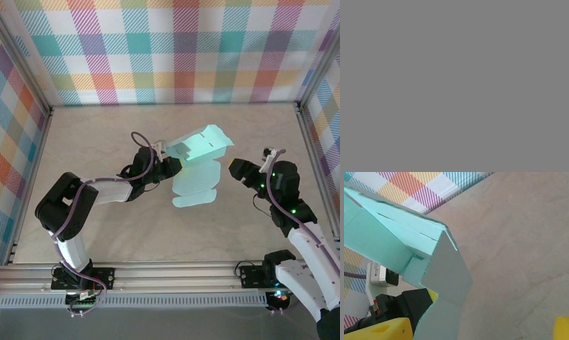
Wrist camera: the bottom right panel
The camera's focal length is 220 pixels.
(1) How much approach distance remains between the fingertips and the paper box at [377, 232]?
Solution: 0.131 meters ahead.
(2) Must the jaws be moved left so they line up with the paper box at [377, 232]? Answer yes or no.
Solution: yes
